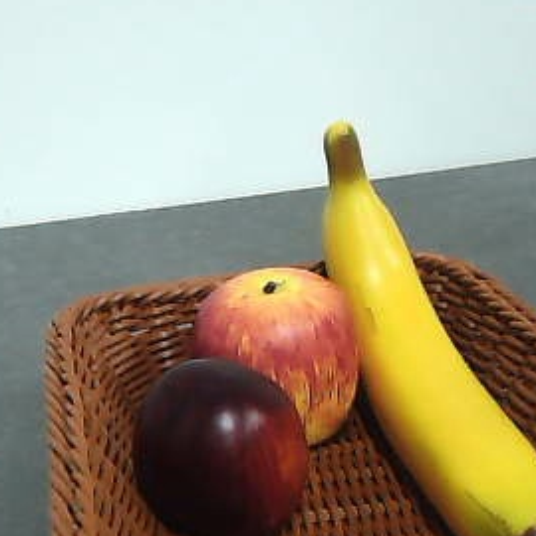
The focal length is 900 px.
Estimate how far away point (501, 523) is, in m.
0.288
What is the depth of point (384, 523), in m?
0.336
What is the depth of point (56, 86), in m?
0.662
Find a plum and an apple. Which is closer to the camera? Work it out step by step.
Plum: at (221, 453), depth ≈ 30.3 cm
Apple: at (278, 346), depth ≈ 34.8 cm
Compare the depths: 30.3 < 34.8
Closer: plum
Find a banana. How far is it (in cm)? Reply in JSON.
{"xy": [429, 374], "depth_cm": 34.2}
